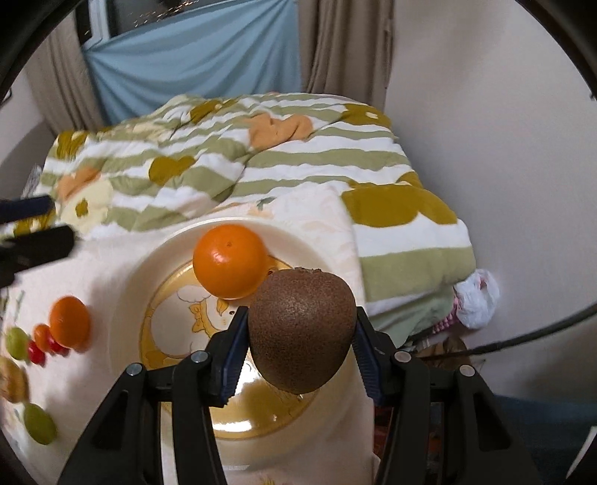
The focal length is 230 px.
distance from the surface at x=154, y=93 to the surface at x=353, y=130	1237 millimeters
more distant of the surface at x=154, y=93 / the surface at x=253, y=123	the surface at x=154, y=93
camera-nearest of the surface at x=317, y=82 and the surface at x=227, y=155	the surface at x=227, y=155
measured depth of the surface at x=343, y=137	641 millimeters
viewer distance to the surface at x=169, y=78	877 millimeters
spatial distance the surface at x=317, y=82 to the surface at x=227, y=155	789 millimeters
